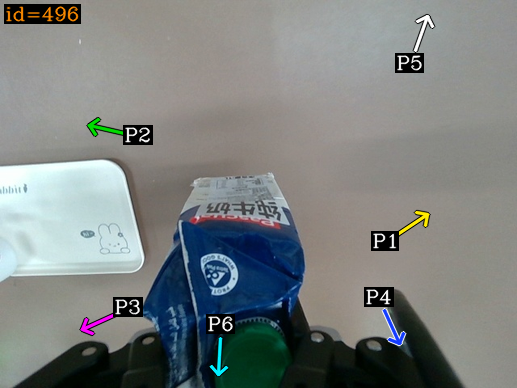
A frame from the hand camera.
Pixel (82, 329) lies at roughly 26.5 inches from the camera.
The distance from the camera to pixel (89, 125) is 20.0 inches.
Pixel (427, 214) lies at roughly 20.7 inches from the camera.
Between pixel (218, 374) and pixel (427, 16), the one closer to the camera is pixel (218, 374).
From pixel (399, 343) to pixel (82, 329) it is 29.8 inches.
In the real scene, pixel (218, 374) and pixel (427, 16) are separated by 19.7 inches, point to point.
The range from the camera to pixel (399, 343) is 4.1 inches.
